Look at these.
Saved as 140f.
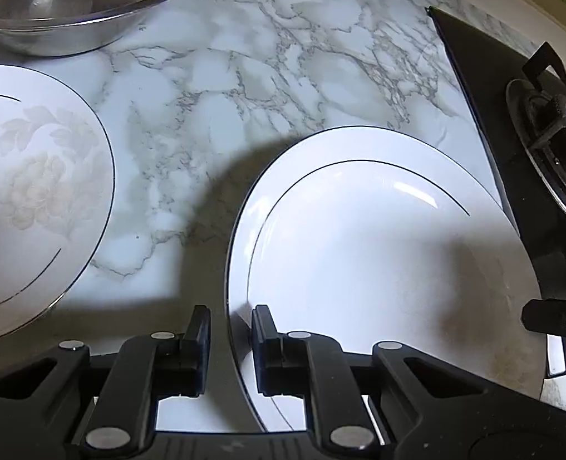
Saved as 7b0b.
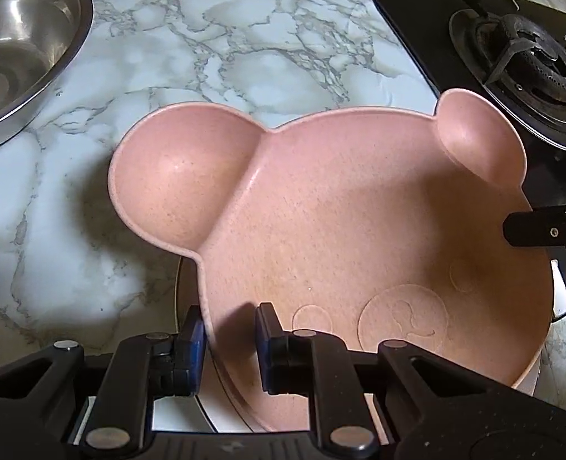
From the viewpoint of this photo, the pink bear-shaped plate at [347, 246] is eight inches away.
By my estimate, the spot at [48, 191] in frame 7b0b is eight inches from the camera.
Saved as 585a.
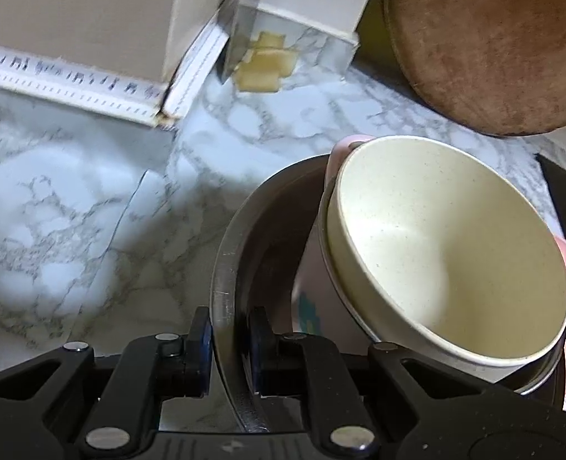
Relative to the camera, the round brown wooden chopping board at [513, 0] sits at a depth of fifteen inches.
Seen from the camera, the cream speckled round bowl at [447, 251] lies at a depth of seven inches.
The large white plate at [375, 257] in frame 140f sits nine inches from the camera.
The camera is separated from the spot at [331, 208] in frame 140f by eight inches.
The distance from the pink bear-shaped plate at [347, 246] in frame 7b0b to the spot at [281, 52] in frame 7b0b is seven inches.
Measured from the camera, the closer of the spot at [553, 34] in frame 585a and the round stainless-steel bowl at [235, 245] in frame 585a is the round stainless-steel bowl at [235, 245] in frame 585a.
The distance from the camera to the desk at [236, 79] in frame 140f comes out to ten inches.
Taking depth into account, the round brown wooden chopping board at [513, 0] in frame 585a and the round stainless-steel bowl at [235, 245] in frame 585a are eighteen inches apart.
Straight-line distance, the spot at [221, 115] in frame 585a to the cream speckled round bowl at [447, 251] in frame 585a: ten inches.
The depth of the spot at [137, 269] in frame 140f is seven inches.
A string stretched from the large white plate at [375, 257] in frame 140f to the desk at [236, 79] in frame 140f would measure six inches.
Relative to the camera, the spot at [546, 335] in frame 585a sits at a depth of five inches.
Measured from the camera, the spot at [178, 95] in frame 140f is nine inches away.
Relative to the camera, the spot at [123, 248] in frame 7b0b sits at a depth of eight inches.
